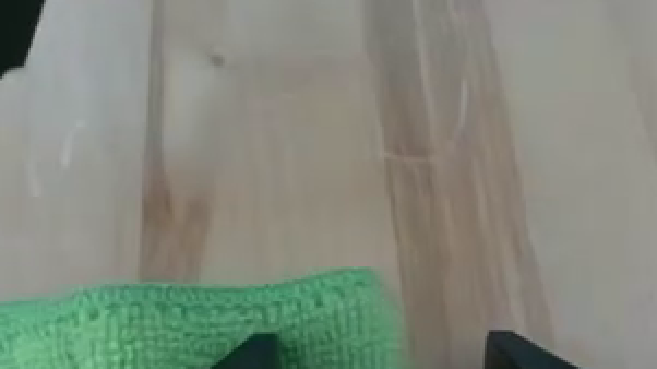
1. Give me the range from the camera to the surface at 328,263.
4.6 inches.
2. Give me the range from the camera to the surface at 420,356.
4.2 inches.
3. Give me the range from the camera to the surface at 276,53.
5.5 inches.
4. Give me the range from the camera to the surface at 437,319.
4.3 inches.
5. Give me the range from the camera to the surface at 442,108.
5.0 inches.
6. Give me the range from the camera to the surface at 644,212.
4.4 inches.
